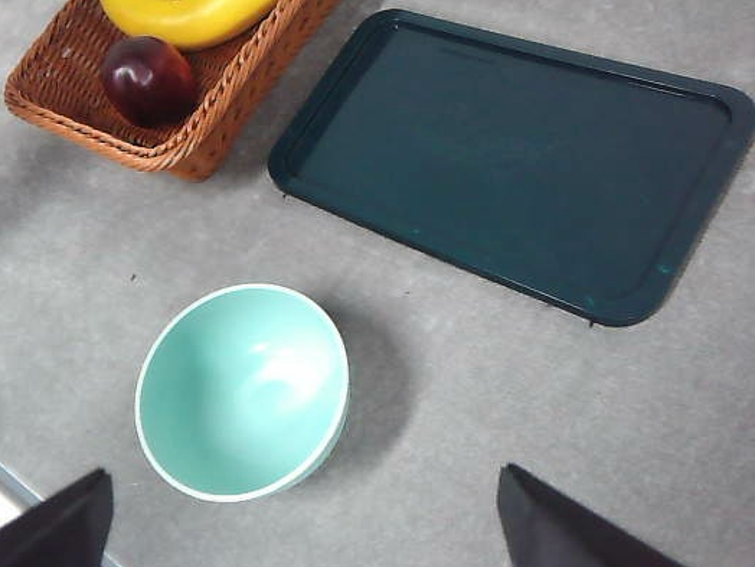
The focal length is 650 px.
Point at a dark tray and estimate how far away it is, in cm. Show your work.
Location: (510, 160)
Endpoints: (330, 66), (706, 224)
Size in the image = √((706 − 330)² + (224 − 66)²) = 408 px
Physical size ≈ 27.0 cm
Depth = focal length × physical size / size in the image = 650 × 27.0 / 408 = 43.0 cm
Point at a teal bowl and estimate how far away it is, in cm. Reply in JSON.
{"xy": [244, 393], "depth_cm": 39.6}
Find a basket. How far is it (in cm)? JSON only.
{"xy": [49, 95], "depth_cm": 50.8}
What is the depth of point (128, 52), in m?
0.456
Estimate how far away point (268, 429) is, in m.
0.382
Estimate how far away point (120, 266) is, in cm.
46.9
